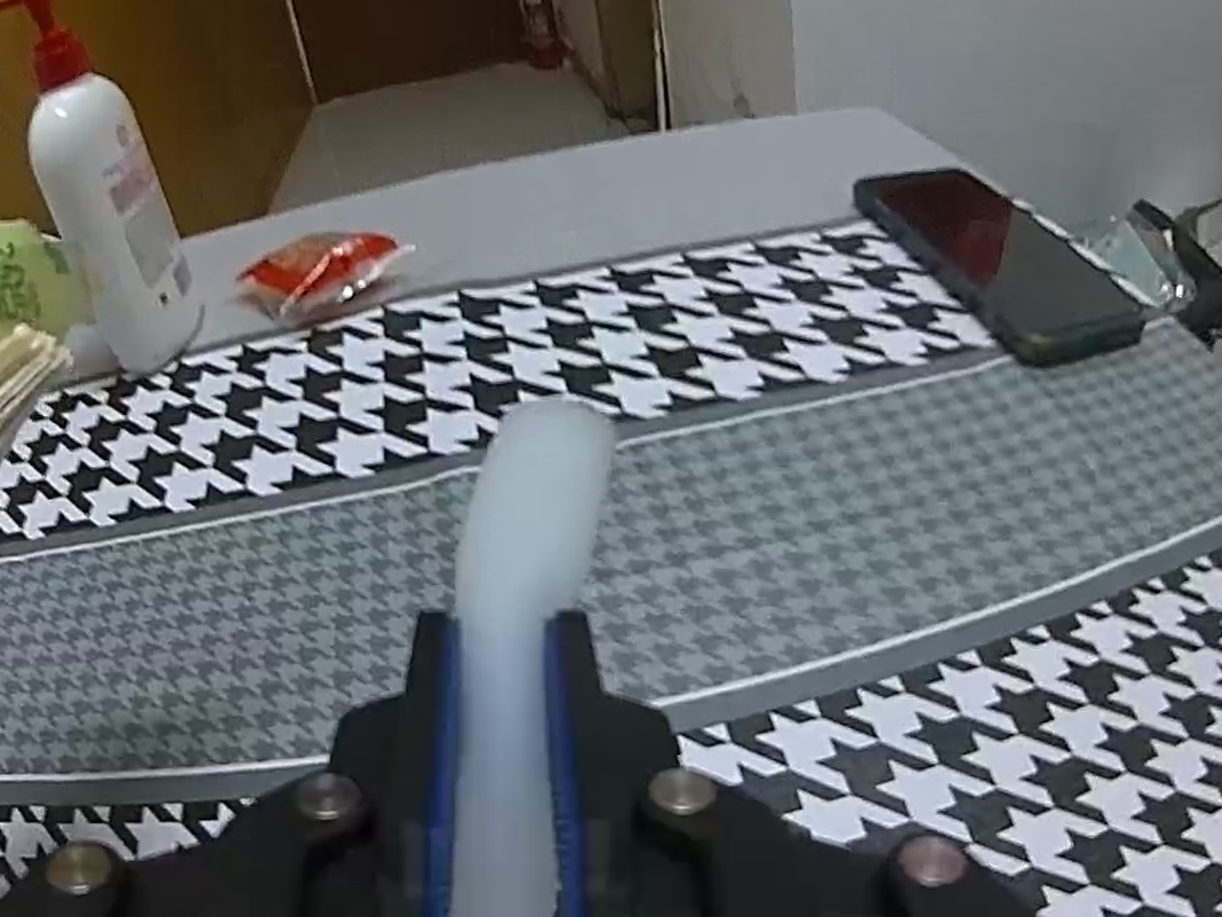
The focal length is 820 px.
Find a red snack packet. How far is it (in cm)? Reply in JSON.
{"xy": [323, 271], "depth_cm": 38.4}
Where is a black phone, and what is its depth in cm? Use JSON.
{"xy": [1036, 295], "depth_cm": 29.0}
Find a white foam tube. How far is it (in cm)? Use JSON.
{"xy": [524, 554], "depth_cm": 12.7}
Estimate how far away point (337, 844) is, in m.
0.07
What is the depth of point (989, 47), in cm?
115.8
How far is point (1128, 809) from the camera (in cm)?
14.1
